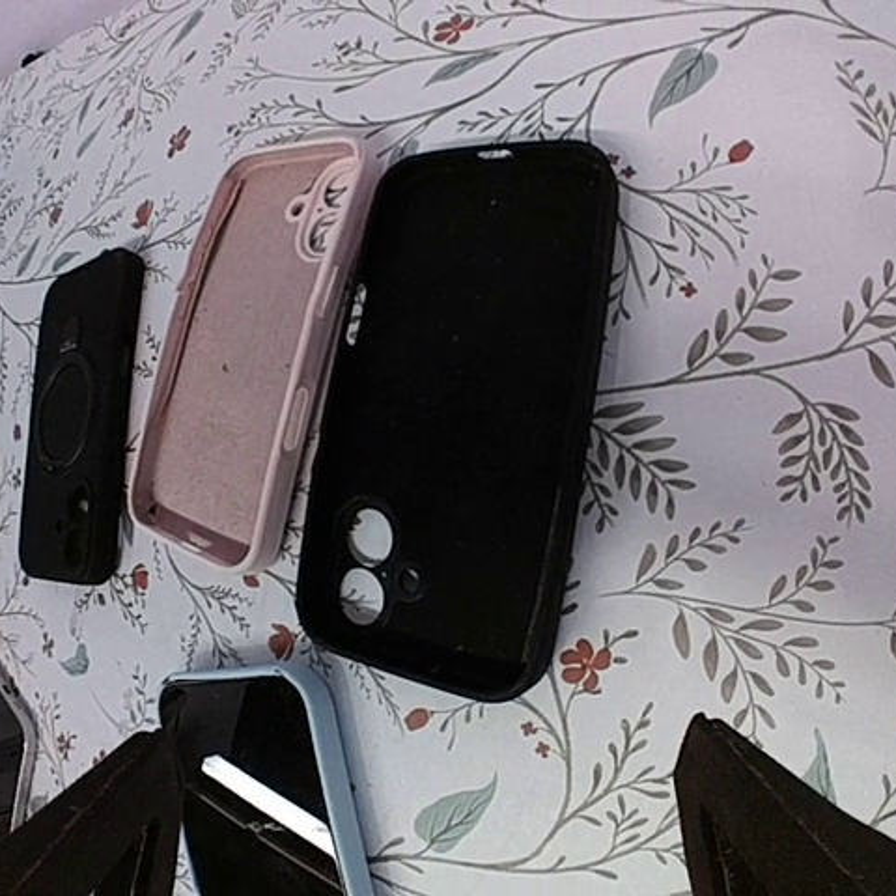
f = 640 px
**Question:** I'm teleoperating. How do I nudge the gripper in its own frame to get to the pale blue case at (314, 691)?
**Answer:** 0.032 m left, 0.053 m down, 0.066 m forward.

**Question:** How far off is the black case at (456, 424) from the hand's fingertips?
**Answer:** 0.095 m.

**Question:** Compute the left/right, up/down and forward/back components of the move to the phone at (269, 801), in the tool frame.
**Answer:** 0.048 m left, 0.087 m down, 0.048 m forward.

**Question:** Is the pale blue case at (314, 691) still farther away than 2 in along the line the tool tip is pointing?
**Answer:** Yep.

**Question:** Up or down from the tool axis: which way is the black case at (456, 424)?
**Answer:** Up.

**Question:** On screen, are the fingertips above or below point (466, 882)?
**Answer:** Above.

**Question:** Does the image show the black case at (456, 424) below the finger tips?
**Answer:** Nope.

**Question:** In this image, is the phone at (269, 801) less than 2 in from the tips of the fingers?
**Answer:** Nope.

